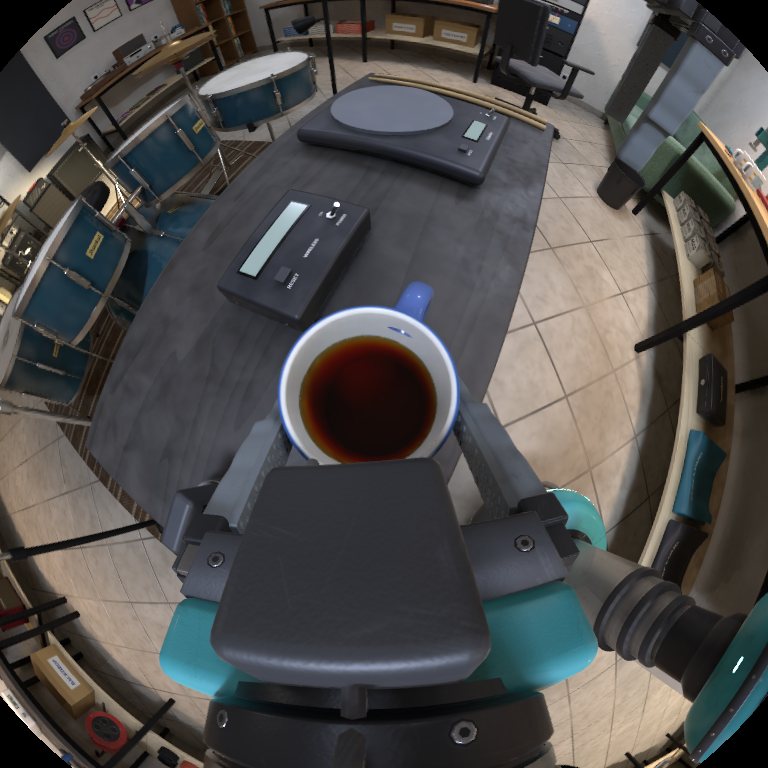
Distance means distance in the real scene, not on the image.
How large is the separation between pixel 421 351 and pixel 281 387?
72 millimetres

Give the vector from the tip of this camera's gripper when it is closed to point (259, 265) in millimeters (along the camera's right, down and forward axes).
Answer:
(-115, -122, 92)

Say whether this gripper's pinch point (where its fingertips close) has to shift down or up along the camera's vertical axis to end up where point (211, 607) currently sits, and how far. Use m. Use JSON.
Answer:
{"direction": "down", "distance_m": 0.038}

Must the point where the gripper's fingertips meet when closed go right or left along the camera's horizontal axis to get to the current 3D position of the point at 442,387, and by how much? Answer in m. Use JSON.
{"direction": "right", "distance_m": 0.036}

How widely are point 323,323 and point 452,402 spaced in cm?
6.7

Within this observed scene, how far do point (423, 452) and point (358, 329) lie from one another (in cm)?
7.0

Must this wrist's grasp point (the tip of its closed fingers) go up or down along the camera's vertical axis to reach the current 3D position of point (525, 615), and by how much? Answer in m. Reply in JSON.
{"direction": "down", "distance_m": 0.034}

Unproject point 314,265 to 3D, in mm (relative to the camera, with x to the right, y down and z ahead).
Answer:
(-66, -112, 262)

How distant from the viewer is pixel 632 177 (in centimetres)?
104.3

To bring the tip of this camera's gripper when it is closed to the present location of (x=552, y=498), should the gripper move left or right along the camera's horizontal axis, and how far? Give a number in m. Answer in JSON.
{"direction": "right", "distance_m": 0.056}

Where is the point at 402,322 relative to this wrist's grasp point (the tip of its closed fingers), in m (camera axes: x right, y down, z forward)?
(0.016, -0.034, -0.032)

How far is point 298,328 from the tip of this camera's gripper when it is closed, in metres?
0.140

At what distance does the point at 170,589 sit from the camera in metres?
0.822

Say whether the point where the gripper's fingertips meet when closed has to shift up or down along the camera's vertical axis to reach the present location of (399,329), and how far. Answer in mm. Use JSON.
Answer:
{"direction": "up", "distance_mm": 33}

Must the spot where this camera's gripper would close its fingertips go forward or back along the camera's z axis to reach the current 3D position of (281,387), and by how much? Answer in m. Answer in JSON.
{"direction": "back", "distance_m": 0.043}

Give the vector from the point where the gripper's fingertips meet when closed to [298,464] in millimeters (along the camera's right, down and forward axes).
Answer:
(-74, 71, 102)

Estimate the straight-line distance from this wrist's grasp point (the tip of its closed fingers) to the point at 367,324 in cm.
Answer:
4.2

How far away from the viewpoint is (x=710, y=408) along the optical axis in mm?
601

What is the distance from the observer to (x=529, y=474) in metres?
0.084

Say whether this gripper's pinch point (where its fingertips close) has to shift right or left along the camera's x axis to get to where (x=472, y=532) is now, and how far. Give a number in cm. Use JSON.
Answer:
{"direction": "right", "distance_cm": 2.7}
